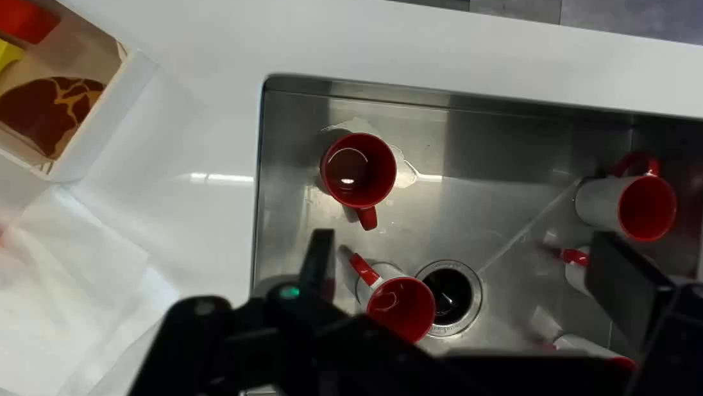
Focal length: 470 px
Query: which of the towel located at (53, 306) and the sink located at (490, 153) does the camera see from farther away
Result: the sink
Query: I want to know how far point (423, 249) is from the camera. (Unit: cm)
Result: 68 centimeters
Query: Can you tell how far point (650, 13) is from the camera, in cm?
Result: 152 centimeters
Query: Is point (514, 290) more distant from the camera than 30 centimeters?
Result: yes
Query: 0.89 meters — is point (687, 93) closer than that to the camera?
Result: yes
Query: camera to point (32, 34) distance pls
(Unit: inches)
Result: 16 inches
